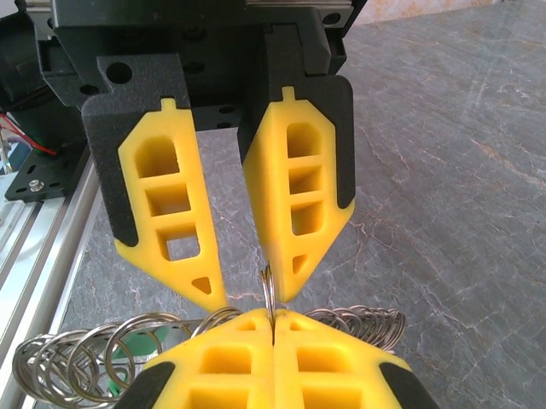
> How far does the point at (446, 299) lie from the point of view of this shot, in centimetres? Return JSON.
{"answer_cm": 22.9}
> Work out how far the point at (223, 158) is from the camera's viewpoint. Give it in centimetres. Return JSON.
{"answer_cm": 36.4}
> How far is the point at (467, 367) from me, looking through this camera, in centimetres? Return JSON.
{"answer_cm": 19.8}
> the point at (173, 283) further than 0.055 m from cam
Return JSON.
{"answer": true}
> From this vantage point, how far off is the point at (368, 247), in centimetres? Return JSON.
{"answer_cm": 26.5}
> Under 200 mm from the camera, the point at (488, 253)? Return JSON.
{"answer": false}
